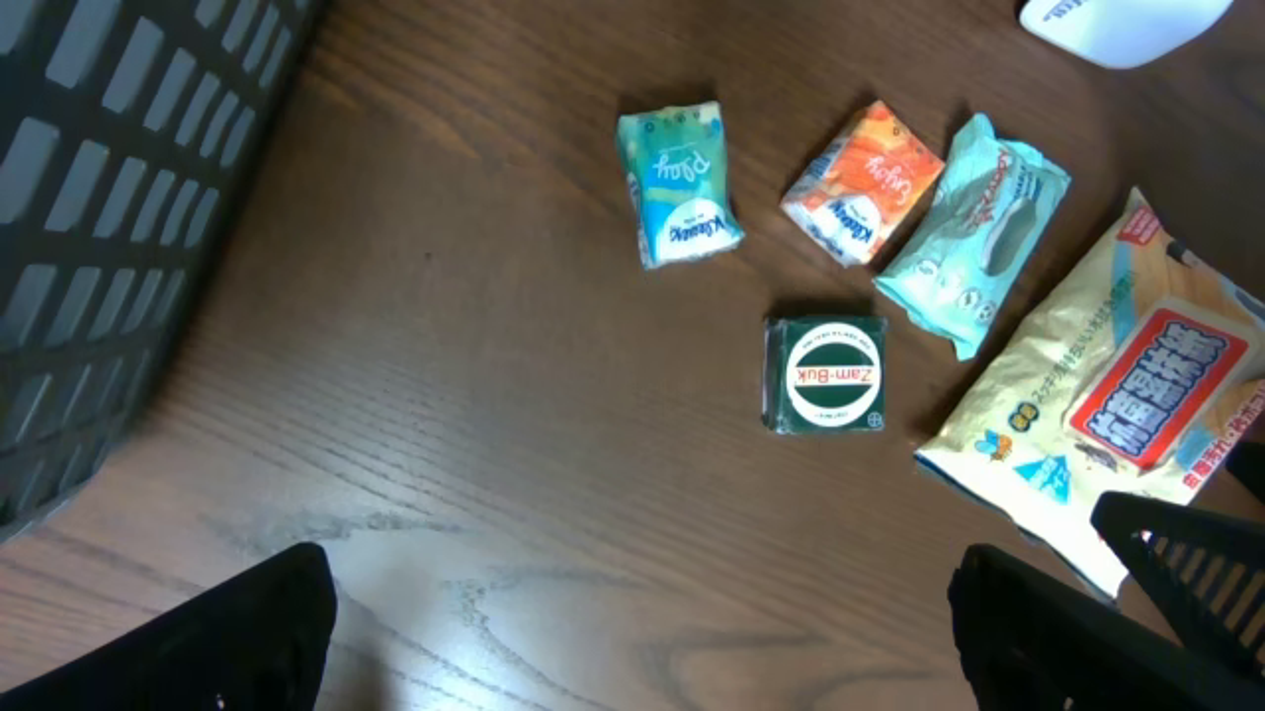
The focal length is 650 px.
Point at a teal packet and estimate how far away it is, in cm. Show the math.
Pixel: (951, 275)
Edge pixels: (929, 213), (1022, 265)
Size in the image = √((1022 - 929)² + (265 - 213)²) = 107 px
Actual size ≈ 5.6 cm
Distance = focal length · actual size / size in the image = 650 · 5.6 / 107 = 34.0 cm
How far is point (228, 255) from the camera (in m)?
0.308
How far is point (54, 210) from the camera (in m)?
0.167
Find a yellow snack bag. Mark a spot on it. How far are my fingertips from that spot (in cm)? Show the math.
Where the fingertips would meet: pixel (631, 584), depth ≈ 9.5 cm
Yellow snack bag: pixel (1113, 403), depth ≈ 34.6 cm
Forward = object depth - fingertip depth = 34.6 - 9.5 = 25.1 cm
Right of the fingertips ≈ 26.0 cm
Down from the fingertips ≈ -0.8 cm
Total distance = √(forward² + right² + down²) = √(25.1² + 26.0² + (-0.8)²) = 36.1 cm
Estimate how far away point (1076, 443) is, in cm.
34.3
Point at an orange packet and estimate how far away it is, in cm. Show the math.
Pixel: (858, 188)
Edge pixels: (815, 240), (911, 132)
Size in the image = √((911 - 815)² + (240 - 132)²) = 144 px
Actual size ≈ 7.5 cm
Distance = focal length · actual size / size in the image = 650 · 7.5 / 144 = 33.9 cm
